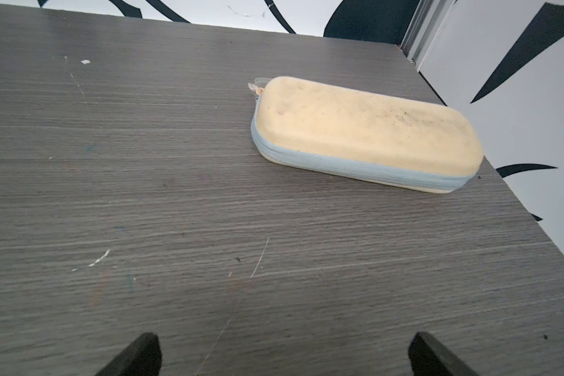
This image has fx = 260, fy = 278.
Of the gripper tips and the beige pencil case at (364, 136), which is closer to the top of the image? The beige pencil case at (364, 136) is closer to the top edge than the gripper tips.
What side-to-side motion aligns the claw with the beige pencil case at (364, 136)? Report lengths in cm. Roughly 5.9 cm to the right.
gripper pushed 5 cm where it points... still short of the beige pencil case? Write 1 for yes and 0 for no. 1
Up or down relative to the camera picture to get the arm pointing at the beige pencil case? The gripper should go up.
